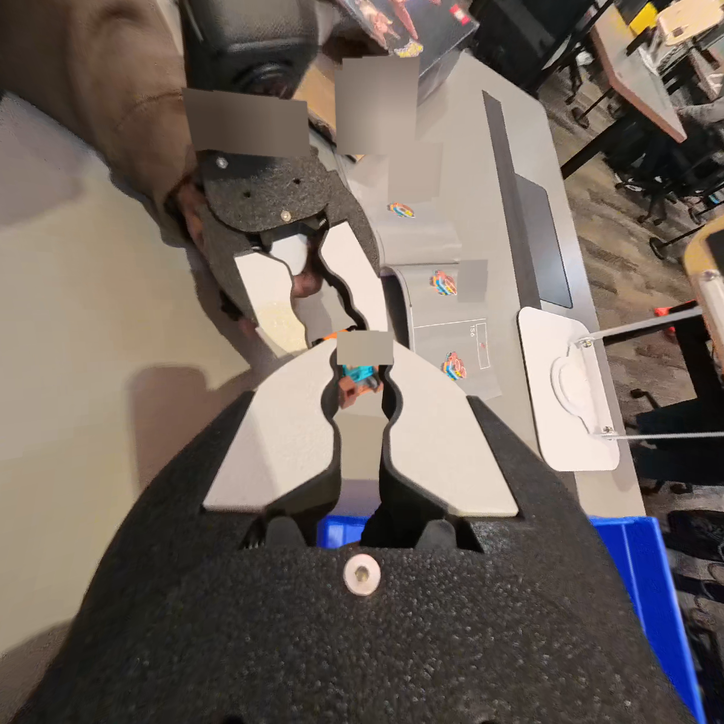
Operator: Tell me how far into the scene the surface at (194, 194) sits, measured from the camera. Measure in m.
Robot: 0.201 m.
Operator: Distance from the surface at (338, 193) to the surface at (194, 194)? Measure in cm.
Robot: 9.8 cm.
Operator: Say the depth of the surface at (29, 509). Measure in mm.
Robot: 183 mm.
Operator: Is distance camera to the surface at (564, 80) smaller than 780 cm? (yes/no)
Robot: Yes.
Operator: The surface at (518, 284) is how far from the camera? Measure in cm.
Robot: 45.7 cm.
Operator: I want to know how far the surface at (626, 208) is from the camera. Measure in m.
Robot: 2.965 m.
